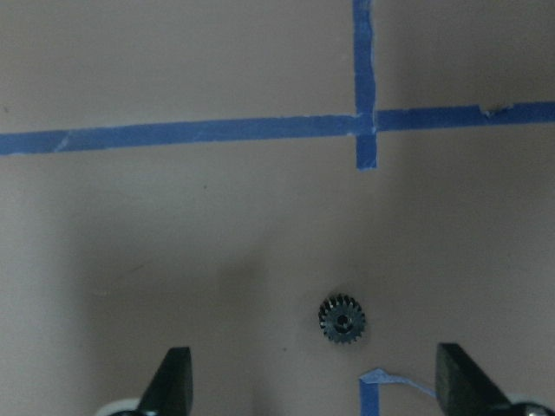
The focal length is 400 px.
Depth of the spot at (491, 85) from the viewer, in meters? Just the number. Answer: 0.189
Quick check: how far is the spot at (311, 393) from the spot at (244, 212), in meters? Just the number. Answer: 0.099
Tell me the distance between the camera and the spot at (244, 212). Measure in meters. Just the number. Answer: 0.191
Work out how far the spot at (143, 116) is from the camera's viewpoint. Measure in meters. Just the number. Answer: 0.184
